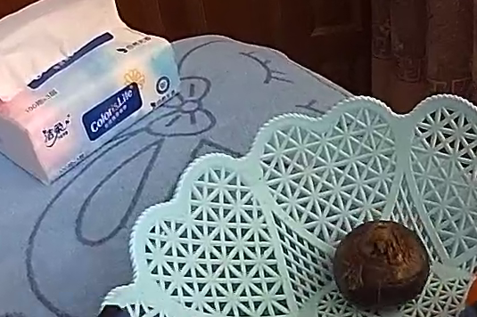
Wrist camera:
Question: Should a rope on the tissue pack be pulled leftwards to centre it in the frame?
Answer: no

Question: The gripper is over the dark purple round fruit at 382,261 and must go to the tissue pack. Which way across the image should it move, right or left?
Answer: left

